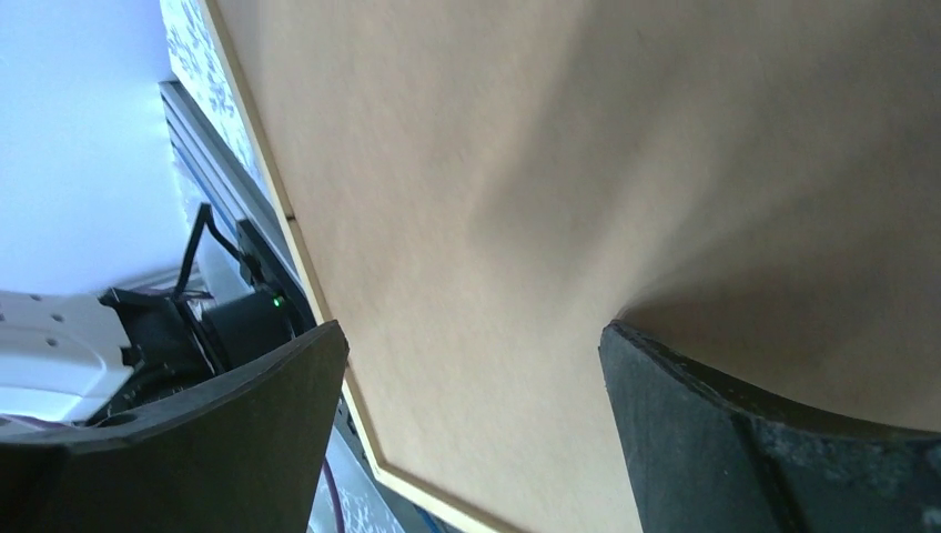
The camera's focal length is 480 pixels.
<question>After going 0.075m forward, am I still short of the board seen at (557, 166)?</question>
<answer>No.</answer>
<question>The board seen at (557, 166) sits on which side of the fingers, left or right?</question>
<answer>Right.</answer>
